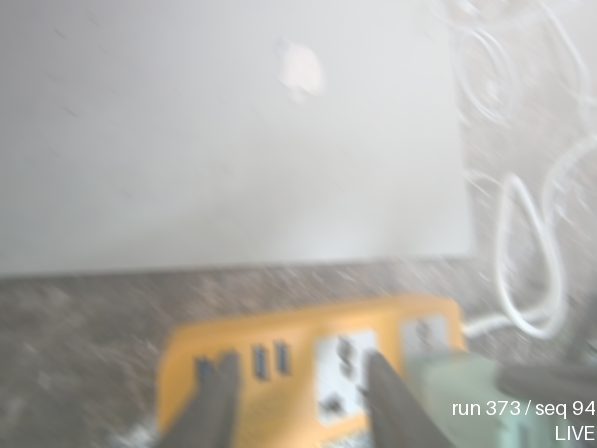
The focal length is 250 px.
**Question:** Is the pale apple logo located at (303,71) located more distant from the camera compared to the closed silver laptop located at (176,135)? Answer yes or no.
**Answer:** yes

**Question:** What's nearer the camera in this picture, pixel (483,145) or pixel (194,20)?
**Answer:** pixel (194,20)

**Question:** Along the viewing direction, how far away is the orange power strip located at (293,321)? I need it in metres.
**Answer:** 0.115 m

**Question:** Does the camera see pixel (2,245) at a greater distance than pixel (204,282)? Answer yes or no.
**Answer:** no

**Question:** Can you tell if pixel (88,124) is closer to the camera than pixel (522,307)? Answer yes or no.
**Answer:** yes

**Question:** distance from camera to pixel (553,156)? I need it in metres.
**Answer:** 0.311 m

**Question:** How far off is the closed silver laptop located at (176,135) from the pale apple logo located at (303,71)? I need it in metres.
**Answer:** 0.082 m

